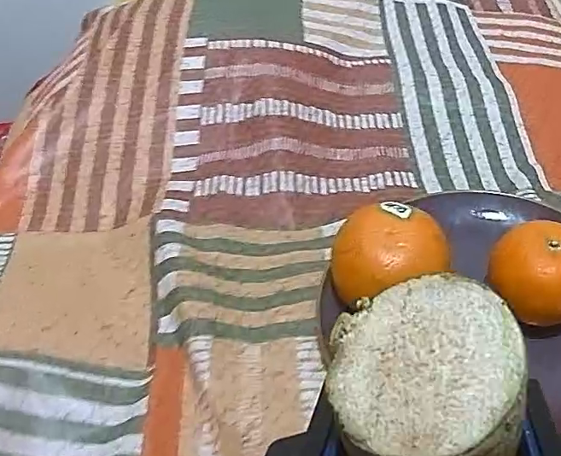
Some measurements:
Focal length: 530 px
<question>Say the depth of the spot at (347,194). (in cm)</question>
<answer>38.7 cm.</answer>
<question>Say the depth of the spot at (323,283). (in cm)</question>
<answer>30.6 cm.</answer>
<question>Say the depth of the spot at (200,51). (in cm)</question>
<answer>44.7 cm.</answer>
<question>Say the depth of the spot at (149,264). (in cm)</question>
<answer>34.7 cm.</answer>
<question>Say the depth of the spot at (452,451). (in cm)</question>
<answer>7.6 cm.</answer>
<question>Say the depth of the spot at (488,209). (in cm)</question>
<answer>32.7 cm.</answer>
